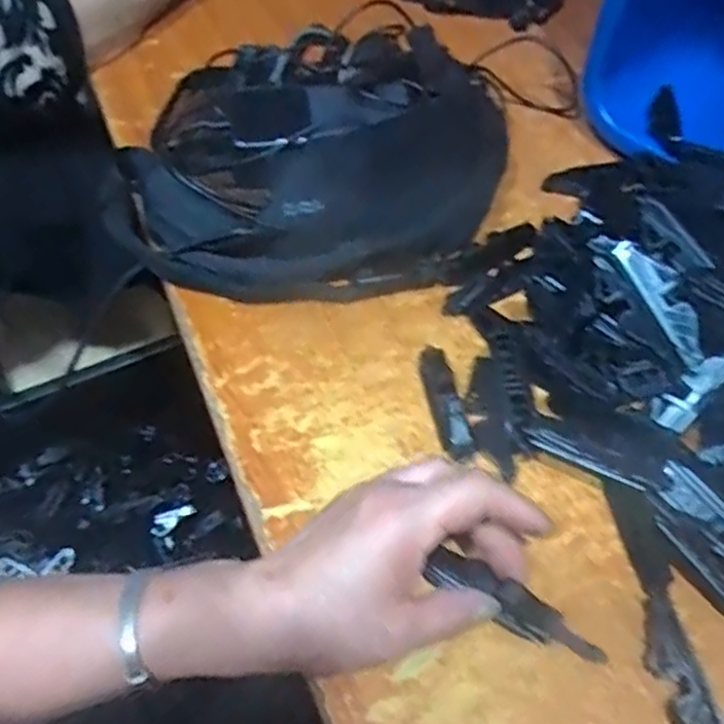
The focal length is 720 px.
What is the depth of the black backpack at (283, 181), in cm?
51.4
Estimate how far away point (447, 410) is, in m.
0.41
